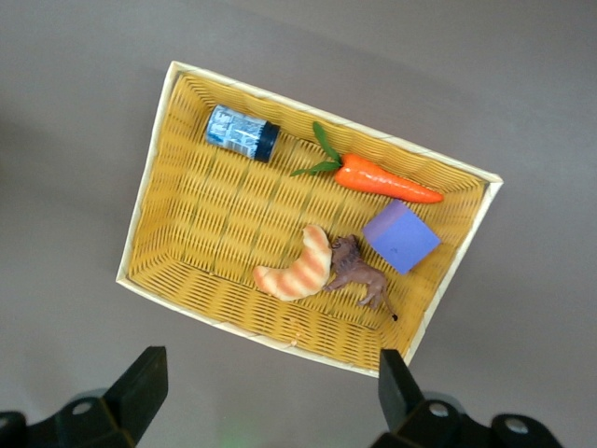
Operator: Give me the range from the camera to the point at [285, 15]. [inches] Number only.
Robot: 17
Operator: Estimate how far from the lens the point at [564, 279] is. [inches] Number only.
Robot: 19
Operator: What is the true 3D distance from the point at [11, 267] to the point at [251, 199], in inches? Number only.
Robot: 15
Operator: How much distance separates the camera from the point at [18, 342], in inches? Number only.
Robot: 22
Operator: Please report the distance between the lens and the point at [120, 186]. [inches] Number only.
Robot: 19
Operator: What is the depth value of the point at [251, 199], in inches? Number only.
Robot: 19
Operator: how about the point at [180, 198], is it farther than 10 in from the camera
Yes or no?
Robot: Yes
